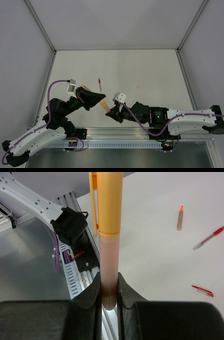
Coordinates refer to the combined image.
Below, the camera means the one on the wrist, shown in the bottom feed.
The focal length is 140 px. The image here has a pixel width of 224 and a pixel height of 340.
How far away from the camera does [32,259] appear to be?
1.648 ft

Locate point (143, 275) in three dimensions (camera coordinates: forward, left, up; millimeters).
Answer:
(397, -95, -56)

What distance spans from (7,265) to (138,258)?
0.486 meters

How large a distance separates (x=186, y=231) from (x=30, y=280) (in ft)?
1.774

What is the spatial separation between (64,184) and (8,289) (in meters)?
0.479

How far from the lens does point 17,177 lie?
0.515 metres

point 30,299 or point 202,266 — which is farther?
point 30,299

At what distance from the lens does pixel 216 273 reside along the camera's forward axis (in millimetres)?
363

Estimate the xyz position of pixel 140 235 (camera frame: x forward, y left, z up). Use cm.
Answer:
(46.0, -9.7, 6.9)

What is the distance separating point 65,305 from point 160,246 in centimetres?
42.8

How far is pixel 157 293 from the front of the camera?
369 mm

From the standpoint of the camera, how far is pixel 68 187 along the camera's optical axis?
623 millimetres

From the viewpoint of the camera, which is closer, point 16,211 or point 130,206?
point 130,206

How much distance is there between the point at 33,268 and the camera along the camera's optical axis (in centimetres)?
48.4

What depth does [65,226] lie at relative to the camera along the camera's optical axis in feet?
1.155

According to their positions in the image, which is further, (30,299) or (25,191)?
(30,299)

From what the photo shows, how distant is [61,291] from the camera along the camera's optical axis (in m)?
0.424
